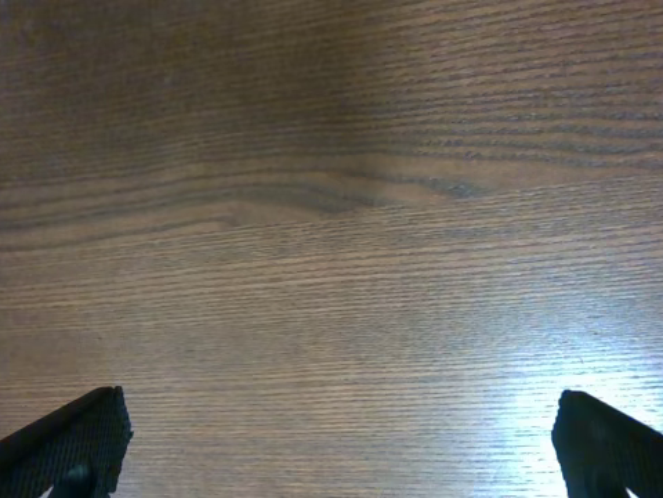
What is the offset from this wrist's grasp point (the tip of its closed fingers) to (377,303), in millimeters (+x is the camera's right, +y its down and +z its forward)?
(18, -12, 91)

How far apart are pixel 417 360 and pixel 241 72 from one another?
13.8cm

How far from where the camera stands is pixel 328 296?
0.620 ft

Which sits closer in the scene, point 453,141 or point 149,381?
point 453,141

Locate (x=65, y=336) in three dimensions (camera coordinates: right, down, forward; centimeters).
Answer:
(-12.6, 4.2, 21.3)

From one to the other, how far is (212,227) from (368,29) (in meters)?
0.10

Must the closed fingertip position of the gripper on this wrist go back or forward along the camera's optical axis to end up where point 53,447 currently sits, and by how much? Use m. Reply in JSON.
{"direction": "back", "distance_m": 0.023}

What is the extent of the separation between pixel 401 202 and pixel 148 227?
110mm

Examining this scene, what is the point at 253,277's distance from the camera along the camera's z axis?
0.634ft

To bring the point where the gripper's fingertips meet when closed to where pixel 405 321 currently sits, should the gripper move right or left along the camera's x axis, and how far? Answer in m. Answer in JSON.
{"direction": "right", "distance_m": 0.030}

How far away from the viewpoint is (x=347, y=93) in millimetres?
175

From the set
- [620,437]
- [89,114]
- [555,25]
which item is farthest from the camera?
[89,114]

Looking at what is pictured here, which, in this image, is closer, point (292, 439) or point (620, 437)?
point (620, 437)

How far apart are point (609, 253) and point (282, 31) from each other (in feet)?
0.50

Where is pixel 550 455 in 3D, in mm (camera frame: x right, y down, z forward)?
(91, 86, 185)

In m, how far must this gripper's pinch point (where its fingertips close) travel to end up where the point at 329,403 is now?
0.11

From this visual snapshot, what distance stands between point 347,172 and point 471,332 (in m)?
0.08

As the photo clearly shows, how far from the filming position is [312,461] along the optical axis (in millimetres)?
203

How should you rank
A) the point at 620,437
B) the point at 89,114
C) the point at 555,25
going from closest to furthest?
the point at 620,437
the point at 555,25
the point at 89,114

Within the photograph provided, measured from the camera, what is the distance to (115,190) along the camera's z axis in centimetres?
19.7

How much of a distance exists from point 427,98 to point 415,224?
4.8 centimetres

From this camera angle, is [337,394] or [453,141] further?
[337,394]

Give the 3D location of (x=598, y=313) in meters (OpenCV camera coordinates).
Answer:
(0.104, 0.025, 0.173)

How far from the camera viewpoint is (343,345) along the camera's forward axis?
19.1 centimetres

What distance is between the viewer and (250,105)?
0.18 m

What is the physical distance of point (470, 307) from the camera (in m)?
0.18

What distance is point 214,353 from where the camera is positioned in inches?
7.96
